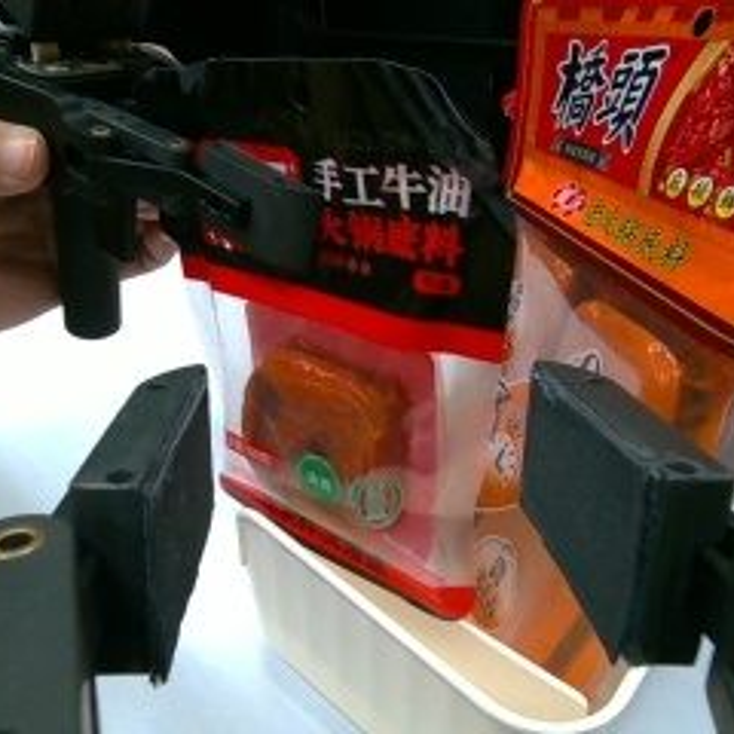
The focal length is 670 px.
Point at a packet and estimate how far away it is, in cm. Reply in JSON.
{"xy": [353, 344], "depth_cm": 18.4}
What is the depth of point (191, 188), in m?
0.190
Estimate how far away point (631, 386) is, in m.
0.194
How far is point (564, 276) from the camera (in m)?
0.242
